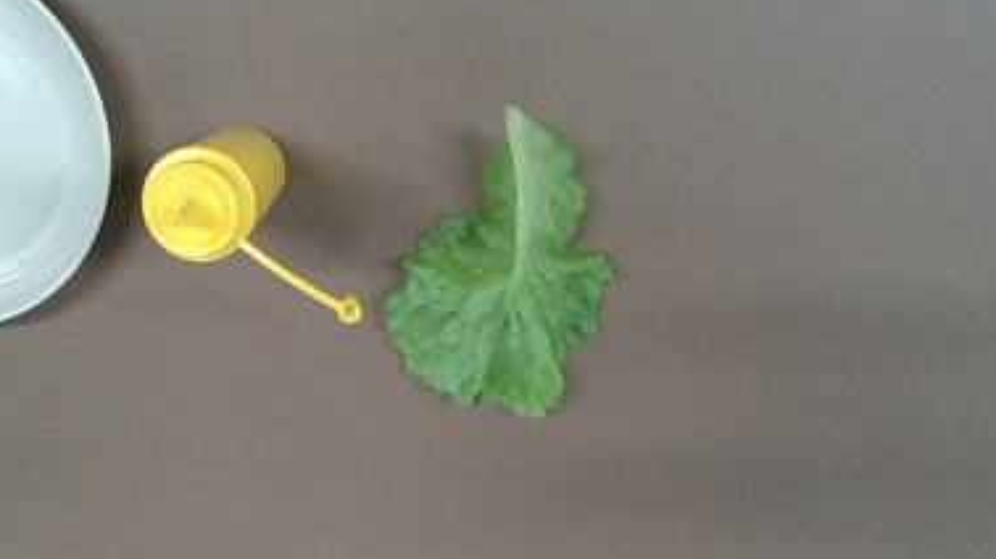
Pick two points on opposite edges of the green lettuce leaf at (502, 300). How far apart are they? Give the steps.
Real size ~ 13.9 cm
Edge pixels: (440, 391), (583, 183)
Size in pixels = sqrt((583 - 440)**2 + (391 - 183)**2) = 252 px
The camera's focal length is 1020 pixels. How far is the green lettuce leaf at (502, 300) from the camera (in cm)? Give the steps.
Depth = focal length * real size / size in pixels = 1020 * 13.9 / 252 = 56.3 cm
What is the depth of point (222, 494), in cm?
62.2
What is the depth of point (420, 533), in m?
0.627
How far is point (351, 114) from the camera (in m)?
0.544
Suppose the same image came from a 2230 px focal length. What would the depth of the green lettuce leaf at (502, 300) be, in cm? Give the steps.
Depth = focal length * real size / size in pixels = 2230 * 13.9 / 252 = 123.0 cm
